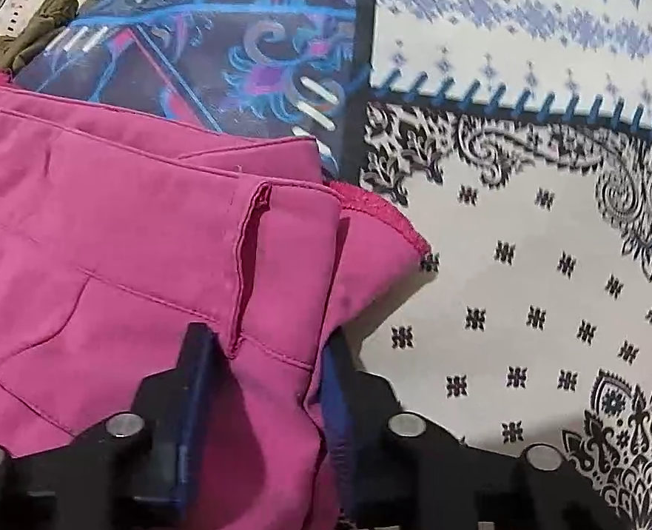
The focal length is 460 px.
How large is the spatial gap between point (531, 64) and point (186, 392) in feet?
0.535

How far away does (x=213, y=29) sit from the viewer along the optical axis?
0.161 metres

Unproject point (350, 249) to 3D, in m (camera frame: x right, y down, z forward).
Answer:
(0.006, -0.004, 0.120)

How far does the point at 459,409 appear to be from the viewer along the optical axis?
120mm

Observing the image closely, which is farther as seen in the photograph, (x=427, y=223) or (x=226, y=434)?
(x=427, y=223)

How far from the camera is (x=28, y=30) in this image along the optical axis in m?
0.240

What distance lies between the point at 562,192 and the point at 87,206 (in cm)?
15.7

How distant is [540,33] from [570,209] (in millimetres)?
75

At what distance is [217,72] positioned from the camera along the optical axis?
0.157 m

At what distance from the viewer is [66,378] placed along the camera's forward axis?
0.372 feet

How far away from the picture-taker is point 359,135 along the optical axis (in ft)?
0.497

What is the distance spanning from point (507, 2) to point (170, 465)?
0.197 metres

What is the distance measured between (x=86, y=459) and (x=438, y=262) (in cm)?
10.9

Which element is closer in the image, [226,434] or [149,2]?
[226,434]

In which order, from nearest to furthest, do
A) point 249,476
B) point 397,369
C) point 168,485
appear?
point 168,485 < point 249,476 < point 397,369

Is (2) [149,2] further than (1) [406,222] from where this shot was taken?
Yes

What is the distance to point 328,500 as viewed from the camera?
0.347ft

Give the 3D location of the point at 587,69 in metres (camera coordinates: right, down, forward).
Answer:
(0.108, -0.074, 0.150)

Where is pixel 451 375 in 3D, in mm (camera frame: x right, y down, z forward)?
(36, 31, 124)

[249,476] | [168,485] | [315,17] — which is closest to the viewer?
[168,485]

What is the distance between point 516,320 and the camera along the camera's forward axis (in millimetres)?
128

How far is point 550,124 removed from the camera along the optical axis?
0.148m

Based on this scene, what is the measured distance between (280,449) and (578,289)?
10.1 cm
